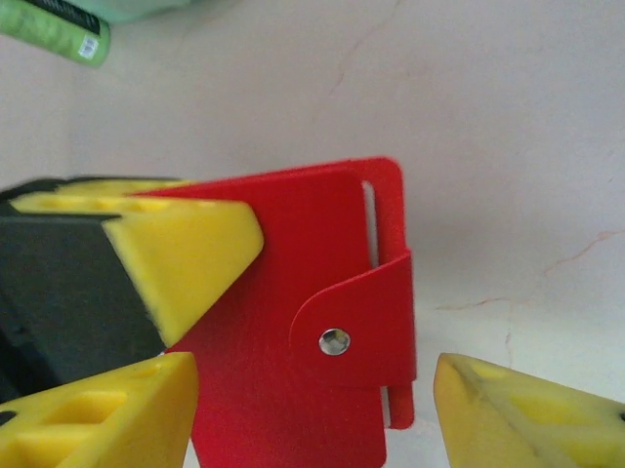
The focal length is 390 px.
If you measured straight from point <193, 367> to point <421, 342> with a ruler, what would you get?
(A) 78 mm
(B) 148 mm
B

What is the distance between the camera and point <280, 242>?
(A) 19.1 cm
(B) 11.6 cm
B

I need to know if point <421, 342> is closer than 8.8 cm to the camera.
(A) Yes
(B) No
B

